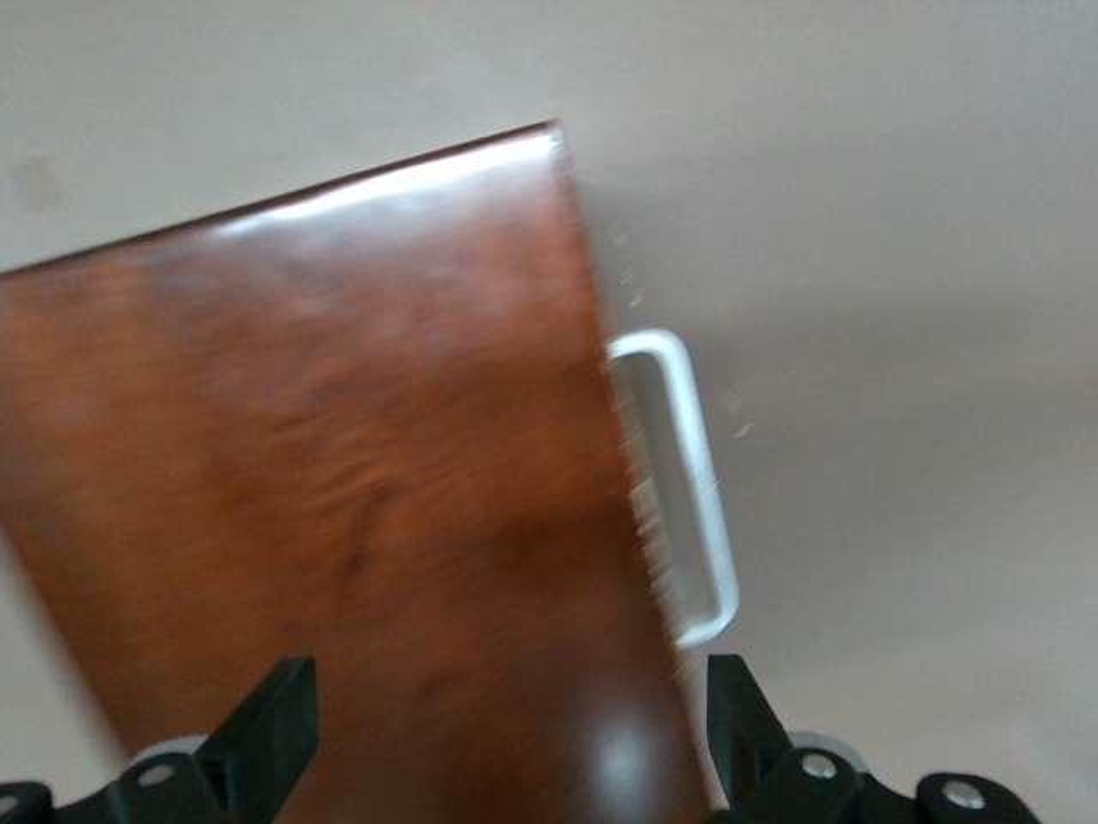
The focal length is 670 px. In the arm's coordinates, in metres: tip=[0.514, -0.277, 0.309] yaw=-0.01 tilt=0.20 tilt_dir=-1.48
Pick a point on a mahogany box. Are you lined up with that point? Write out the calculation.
Mahogany box: pixel (345, 464)
Spot straight below the gripper: (522, 498)
Gap right in the image ≈ -0.069 m
Gap up in the image ≈ 0.016 m
Image right, in the arm's axes = (cos(yaw), sin(yaw)) = (cos(-0.01), sin(-0.01)) = (1.000, -0.010)
Image up, in the arm's axes = (-sin(yaw), cos(yaw)) = (0.010, 1.000)
Move = gap right × image right + gap up × image up = -0.069 × (1.000, -0.010) + 0.016 × (0.010, 1.000) = (-0.069, 0.017) m
Goal = tip + move = (0.514, -0.277) + (-0.069, 0.017) = (0.445, -0.260) m
Distance to move = √((-0.069)² + 0.017²) = 0.071 m
Lined up (within 0.02 m)? 0.071 ≥ 0.02, so no
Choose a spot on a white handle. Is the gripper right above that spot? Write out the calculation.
White handle: pixel (704, 471)
Spot straight below the gripper: (522, 498)
Gap right in the image ≈ 0.126 m
Gap up in the image ≈ -0.073 m, ignoring height (the point only appears above the landing spot because of the viewpoint)
Image right, in the arm's axes = (cos(yaw), sin(yaw)) = (cos(-0.01), sin(-0.01)) = (1.000, -0.010)
Image up, in the arm's axes = (-sin(yaw), cos(yaw)) = (0.010, 1.000)
Move = gap right × image right + gap up × image up = 0.126 × (1.000, -0.010) + (-0.073) × (0.010, 1.000) = (0.125, -0.074) m
Goal = tip + move = (0.514, -0.277) + (0.125, -0.074) = (0.639, -0.351) m
Distance to move = √(0.125² + (-0.074)²) = 0.145 m
Lined up (within 0.02 m)? 0.145 ≥ 0.02, so no
